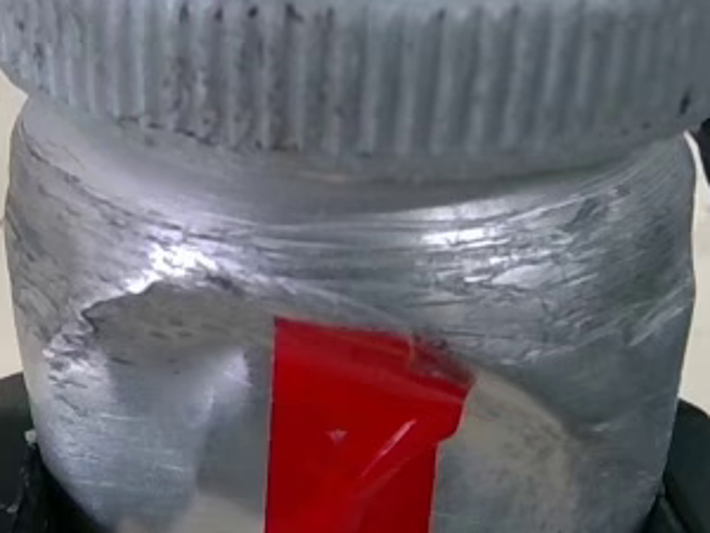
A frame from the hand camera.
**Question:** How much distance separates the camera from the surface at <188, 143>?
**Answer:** Roughly 5.4 centimetres.

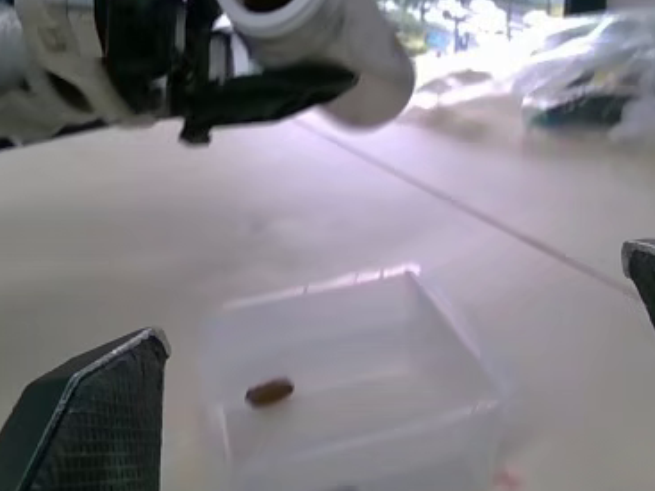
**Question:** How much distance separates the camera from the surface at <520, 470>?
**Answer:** Roughly 25.1 centimetres.

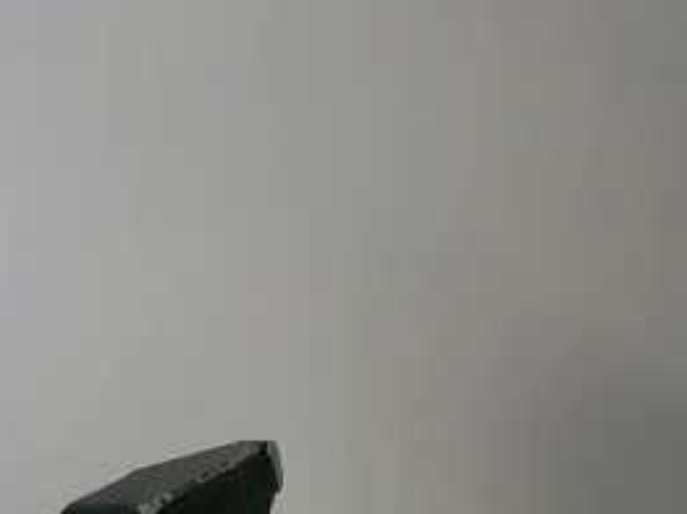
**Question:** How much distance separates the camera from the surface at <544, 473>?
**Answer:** Roughly 13.3 centimetres.

